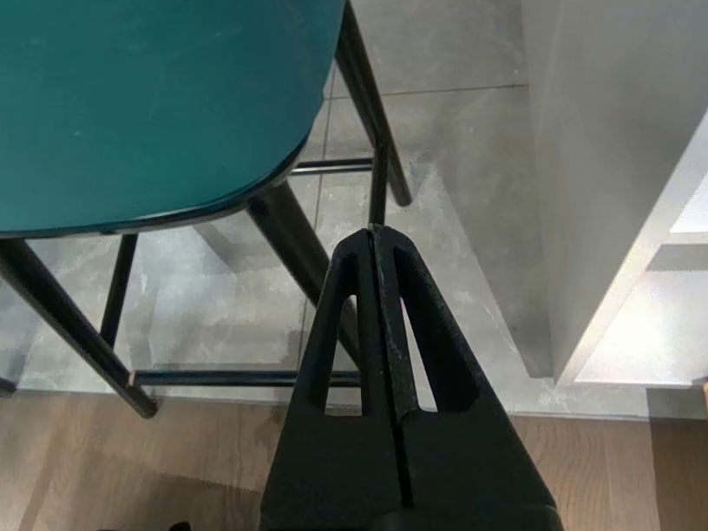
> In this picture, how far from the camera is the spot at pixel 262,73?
About 11.0 inches.
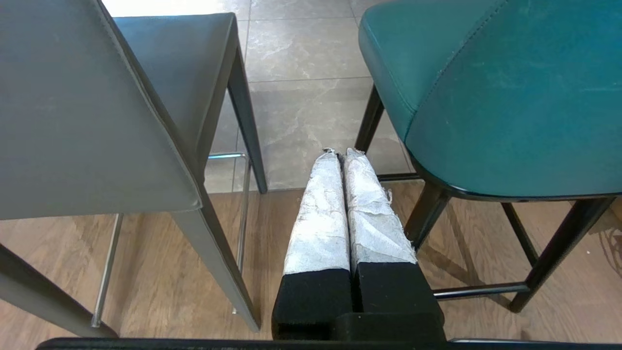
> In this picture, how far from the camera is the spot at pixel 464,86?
About 10.7 inches.
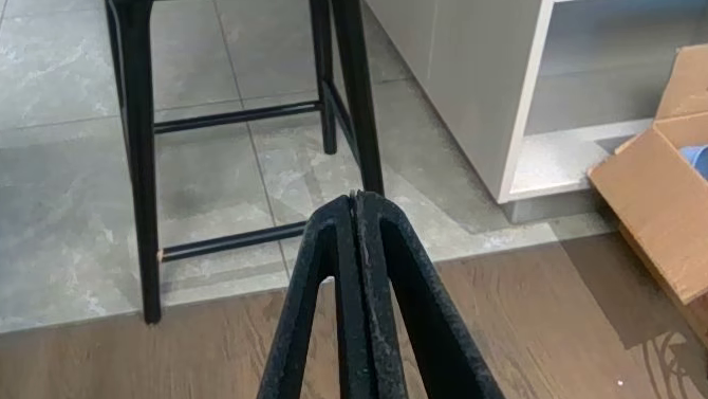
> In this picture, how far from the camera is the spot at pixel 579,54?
About 57.4 inches.
